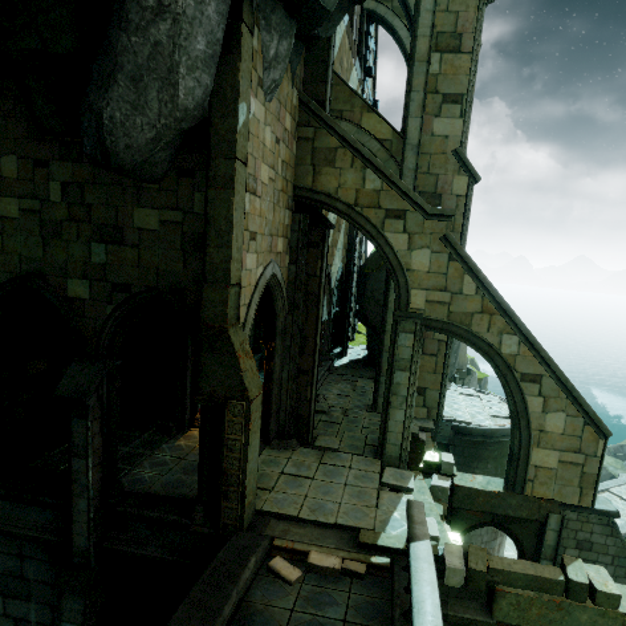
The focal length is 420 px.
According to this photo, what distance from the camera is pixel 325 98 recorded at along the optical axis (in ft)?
39.4

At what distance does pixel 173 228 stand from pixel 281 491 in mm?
6849

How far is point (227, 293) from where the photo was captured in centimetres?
870

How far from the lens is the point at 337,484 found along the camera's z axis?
36.8 feet

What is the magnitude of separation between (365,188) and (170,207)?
5426mm

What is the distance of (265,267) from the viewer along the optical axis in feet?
34.4

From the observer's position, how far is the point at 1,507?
1060cm

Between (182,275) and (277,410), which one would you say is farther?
(277,410)

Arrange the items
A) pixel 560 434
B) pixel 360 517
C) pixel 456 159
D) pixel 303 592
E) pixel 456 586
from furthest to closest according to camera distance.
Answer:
pixel 456 159
pixel 560 434
pixel 360 517
pixel 456 586
pixel 303 592

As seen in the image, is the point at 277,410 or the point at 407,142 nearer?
the point at 277,410

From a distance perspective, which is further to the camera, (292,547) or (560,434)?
(560,434)

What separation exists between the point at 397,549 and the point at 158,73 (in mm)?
10231

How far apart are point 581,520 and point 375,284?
14.3 m

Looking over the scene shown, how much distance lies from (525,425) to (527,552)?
13.2ft

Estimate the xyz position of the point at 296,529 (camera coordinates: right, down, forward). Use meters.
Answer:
(-0.35, 4.89, 9.43)

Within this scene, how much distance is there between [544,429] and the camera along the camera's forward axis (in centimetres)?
1157

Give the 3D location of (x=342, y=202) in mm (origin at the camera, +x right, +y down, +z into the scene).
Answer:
(866, -3076, 11942)

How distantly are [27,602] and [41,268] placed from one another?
8.43 meters

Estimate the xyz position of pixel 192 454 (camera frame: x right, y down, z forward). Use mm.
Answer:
(-3476, 4155, 12534)

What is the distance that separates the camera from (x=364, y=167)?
1178 cm

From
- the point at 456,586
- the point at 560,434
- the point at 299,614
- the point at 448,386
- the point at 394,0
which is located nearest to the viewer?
the point at 299,614

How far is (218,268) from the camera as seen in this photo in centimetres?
869

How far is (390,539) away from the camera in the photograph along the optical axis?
29.5 ft
